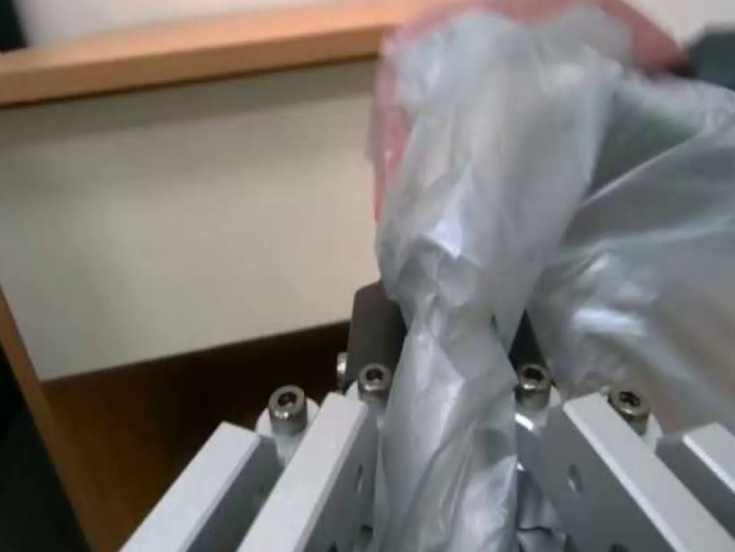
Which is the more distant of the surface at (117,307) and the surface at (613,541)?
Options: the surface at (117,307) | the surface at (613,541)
the surface at (117,307)

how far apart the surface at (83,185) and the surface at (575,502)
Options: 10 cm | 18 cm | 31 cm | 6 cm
31 cm

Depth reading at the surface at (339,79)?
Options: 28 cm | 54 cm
28 cm

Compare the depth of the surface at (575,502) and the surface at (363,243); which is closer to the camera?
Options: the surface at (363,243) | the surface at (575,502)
the surface at (575,502)

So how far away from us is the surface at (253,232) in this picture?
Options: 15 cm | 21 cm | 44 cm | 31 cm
31 cm

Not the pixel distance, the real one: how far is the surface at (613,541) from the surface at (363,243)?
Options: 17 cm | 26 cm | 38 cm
26 cm

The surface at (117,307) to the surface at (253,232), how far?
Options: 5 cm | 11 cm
11 cm

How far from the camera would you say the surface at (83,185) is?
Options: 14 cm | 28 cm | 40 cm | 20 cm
28 cm

